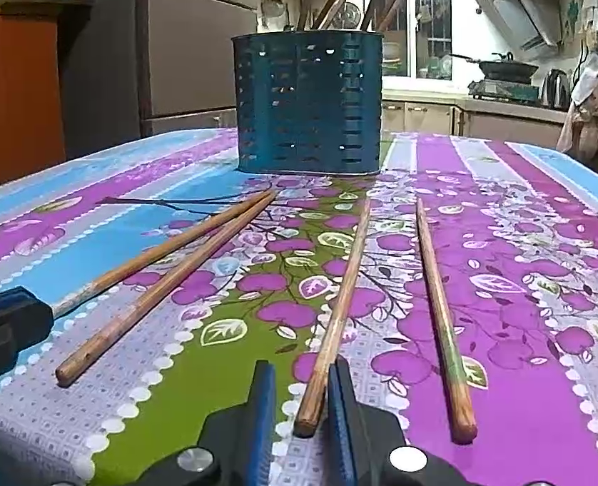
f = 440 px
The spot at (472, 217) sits 293 millimetres from the camera.
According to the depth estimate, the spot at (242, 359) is 147 millimetres from the camera.
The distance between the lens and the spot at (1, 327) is 137 millimetres.
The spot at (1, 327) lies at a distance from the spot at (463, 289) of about 198 millimetres.
